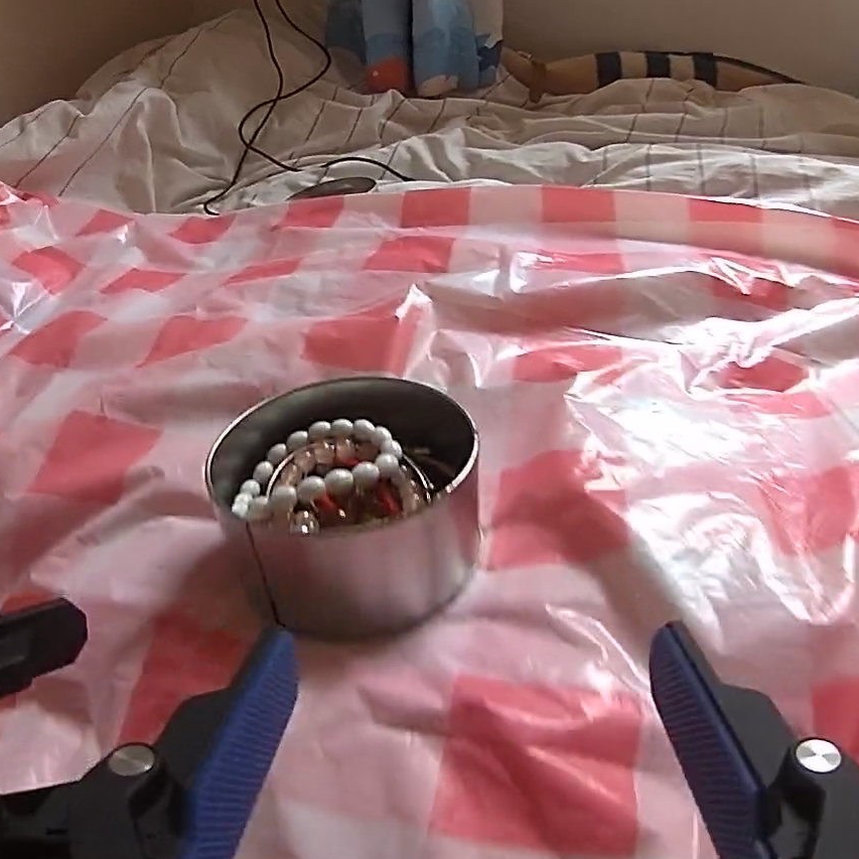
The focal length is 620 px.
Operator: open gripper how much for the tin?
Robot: 8.5 centimeters
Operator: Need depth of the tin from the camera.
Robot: 19.5 centimeters
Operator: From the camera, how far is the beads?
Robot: 21.0 centimeters
